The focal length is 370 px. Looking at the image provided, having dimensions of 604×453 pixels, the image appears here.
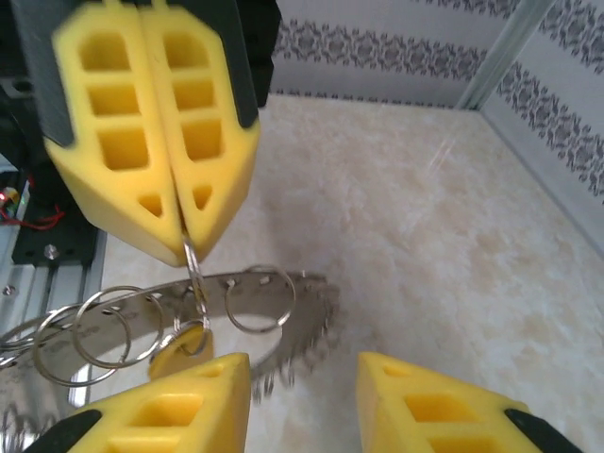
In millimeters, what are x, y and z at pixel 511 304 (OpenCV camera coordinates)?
(269, 95, 475)

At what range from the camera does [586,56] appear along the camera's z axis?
63.3 centimetres

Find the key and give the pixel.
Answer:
(179, 347)

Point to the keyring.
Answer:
(293, 300)

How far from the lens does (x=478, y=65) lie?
79.9 centimetres

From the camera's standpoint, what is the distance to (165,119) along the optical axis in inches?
3.64

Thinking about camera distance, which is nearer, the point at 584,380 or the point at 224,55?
the point at 224,55

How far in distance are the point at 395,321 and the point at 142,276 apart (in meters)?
0.28

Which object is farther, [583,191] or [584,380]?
[583,191]

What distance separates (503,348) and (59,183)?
520 mm

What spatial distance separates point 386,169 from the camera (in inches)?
23.57

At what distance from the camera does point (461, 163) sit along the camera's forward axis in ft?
2.16

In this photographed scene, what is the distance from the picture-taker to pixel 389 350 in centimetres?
39.5

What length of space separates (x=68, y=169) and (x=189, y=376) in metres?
0.05

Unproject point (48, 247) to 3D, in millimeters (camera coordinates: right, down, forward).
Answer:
(-257, 17, 372)

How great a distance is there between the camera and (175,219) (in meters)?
0.09

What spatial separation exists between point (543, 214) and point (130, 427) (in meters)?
0.71

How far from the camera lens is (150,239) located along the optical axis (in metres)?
0.09

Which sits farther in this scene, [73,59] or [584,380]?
[584,380]
